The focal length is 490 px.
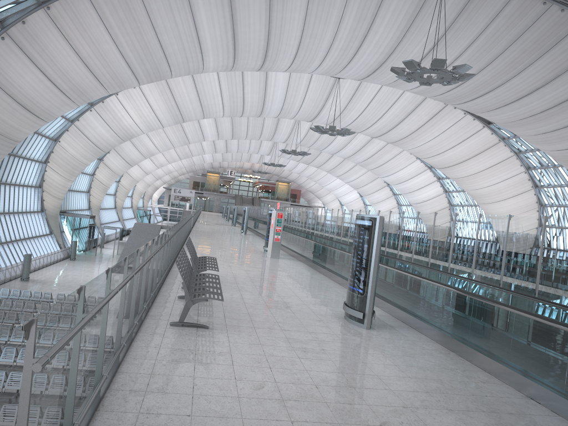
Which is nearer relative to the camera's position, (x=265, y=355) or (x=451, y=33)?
(x=265, y=355)

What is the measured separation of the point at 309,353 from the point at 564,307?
3.75 m

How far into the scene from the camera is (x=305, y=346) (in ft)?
21.6

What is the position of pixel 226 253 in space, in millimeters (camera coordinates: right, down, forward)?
(-2176, 1510, 18467)

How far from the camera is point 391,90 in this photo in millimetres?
44592

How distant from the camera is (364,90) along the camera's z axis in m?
45.0

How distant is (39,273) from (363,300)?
3523cm

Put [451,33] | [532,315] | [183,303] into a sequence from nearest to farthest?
[532,315] → [183,303] → [451,33]

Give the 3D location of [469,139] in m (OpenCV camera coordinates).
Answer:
(18.15, -7.19, 48.13)

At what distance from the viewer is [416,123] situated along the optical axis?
48145 millimetres

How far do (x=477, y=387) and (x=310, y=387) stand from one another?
2093 millimetres

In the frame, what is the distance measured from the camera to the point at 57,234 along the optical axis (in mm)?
47611

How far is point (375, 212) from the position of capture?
52.6ft

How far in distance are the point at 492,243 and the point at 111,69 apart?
25122 millimetres

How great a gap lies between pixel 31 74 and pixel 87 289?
2684 cm

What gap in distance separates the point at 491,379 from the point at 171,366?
3876 millimetres

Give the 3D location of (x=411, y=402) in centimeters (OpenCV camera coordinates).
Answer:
(128, 190, 492)

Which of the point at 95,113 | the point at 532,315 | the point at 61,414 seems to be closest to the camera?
the point at 61,414

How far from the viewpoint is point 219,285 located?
7.95 metres

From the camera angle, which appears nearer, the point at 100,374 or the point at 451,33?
the point at 100,374

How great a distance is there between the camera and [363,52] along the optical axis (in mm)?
30335

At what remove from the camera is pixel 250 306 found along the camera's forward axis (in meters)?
8.84
